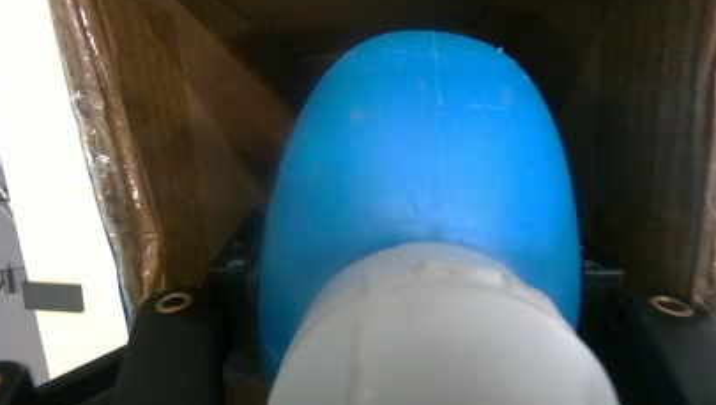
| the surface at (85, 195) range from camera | 258 mm |
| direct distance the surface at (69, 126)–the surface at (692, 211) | 312 mm |
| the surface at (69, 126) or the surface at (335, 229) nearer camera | The surface at (335, 229) |
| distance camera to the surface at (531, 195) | 84 mm |
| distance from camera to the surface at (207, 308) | 78 mm |
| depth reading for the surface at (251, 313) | 88 mm |
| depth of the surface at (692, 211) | 87 mm |
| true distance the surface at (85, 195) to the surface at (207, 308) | 239 mm |
